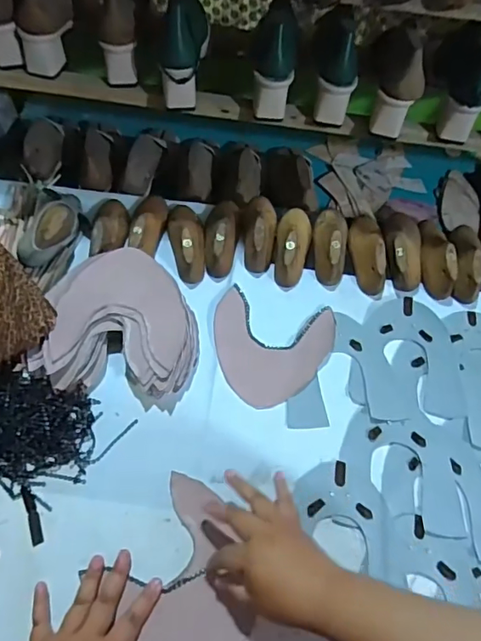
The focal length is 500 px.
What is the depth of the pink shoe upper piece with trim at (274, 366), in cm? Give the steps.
Opposite edges: (239, 288), (240, 398)
Actual size ~ 14.9 cm
Size in pixels = sqrt((240 - 239)**2 + (398 - 288)**2) = 110 px
Depth = focal length * actual size / size in pixels = 500 * 14.9 / 110 = 67.7 cm
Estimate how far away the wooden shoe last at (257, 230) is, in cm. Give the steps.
Opposite edges: (259, 196), (259, 274)
Actual size ~ 11.7 cm
Size in pixels = 274 - 196 = 78 px
Depth = focal length * actual size / size in pixels = 500 * 11.7 / 78 = 75.0 cm
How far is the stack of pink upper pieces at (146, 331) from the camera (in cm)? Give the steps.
Opposite edges: (45, 296), (198, 331)
Actual size ~ 20.3 cm
Size in pixels = sqrt((198 - 45)**2 + (331 - 296)**2) = 157 px
Depth = focal length * actual size / size in pixels = 500 * 20.3 / 157 = 64.6 cm
